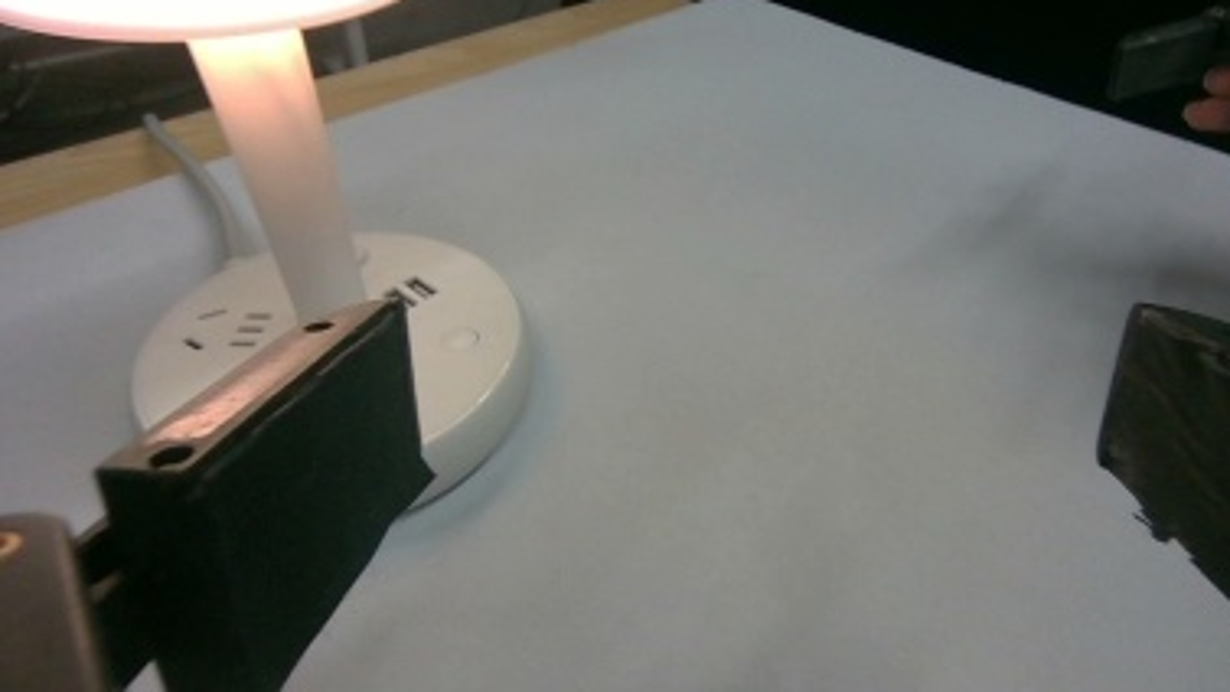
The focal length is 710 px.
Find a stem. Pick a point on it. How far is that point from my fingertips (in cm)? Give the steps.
Where the fingertips would meet: at (756, 341), depth ≈ 11.2 cm
Stem: at (278, 155), depth ≈ 17.5 cm
Ahead = object depth - fingertip depth = 17.5 - 11.2 = 6.3 cm
Right of the fingertips ≈ -11.3 cm
Down from the fingertips ≈ -4.2 cm
Total distance = sqrt(ahead^2 + right^2 + down^2) = sqrt(6.3^2 + (-11.3)^2 + (-4.2)^2) = 13.6 cm
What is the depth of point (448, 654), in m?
0.18
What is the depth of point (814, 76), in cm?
50.8
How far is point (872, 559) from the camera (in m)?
0.22
